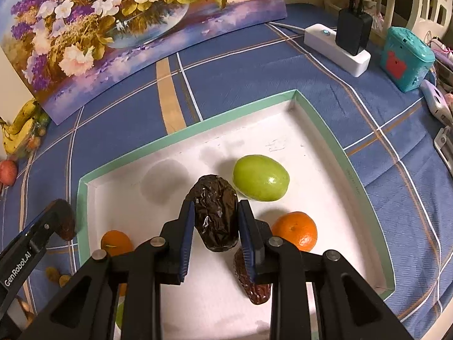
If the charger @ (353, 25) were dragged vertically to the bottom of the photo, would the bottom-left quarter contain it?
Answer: no
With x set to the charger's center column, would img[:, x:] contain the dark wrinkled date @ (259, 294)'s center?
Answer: no
